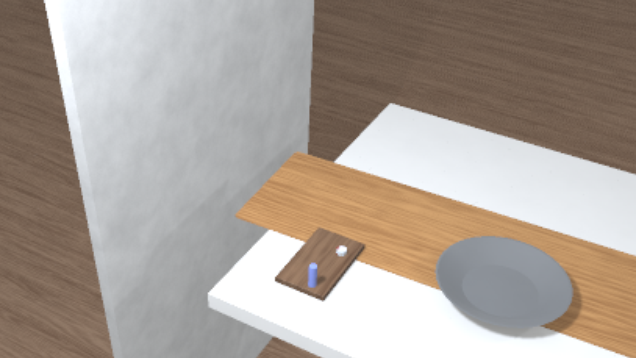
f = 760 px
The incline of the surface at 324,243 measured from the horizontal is 0 deg.
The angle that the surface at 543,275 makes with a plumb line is 61 deg.
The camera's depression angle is 35 deg.
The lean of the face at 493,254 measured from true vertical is 61 deg.
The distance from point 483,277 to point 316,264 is 23.6 cm.
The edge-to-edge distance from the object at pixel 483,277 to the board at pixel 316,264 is 10.8 cm.
